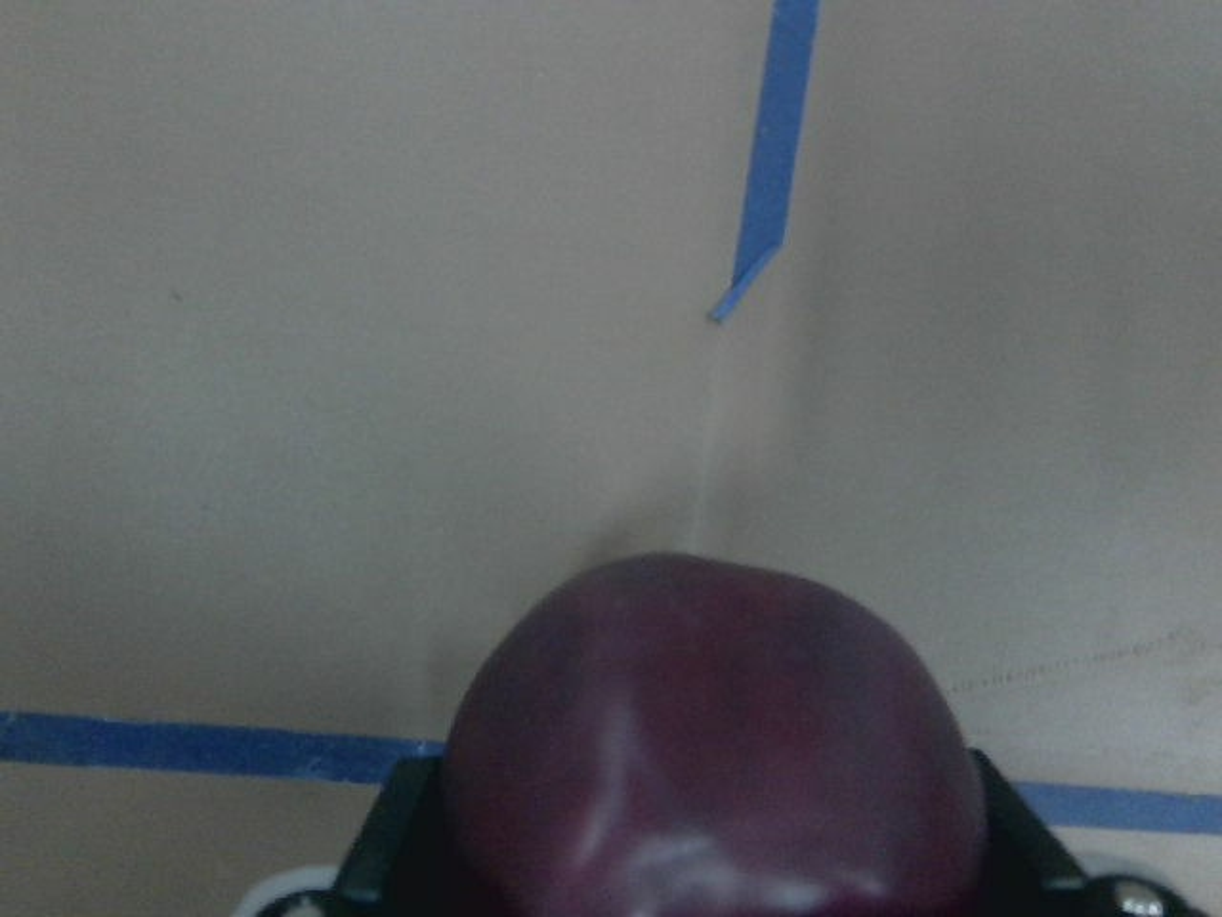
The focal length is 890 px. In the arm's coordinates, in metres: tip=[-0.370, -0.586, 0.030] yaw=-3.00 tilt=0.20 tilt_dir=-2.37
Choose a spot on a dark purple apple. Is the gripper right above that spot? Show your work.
Dark purple apple: at (697, 736)
Going straight down, the gripper lands at: (684, 779)
Error right in the picture ≈ -0.003 m
Error up in the picture ≈ 0.016 m
Picture right, in the arm's axes = (cos(yaw), sin(yaw)) = (cos(-3.00), sin(-3.00)) = (-0.990, -0.141)
Picture up, in the arm's axes = (-sin(yaw), cos(yaw)) = (0.141, -0.990)
Move = error right × picture right + error up × picture up = -0.003 × (-0.990, -0.141) + 0.016 × (0.141, -0.990) = (0.005, -0.015) m
Goal = tip + move = (-0.370, -0.586) + (0.005, -0.015) = (-0.365, -0.601) m
Length of the move = √(0.005² + (-0.015)²) = 0.016 m
Lined up (within 0.02 m)? 0.016 < 0.02, so yes
